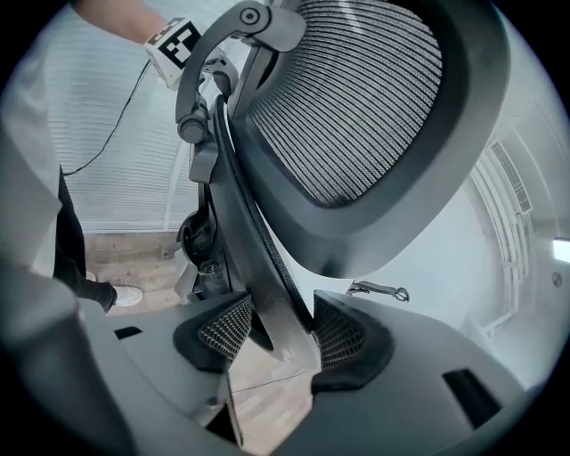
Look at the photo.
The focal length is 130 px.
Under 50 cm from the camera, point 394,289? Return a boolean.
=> False
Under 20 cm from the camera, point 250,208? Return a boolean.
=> True
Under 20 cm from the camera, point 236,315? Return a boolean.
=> True
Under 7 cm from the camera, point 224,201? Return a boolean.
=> False
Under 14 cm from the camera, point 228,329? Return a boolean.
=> True
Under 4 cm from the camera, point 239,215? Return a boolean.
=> False
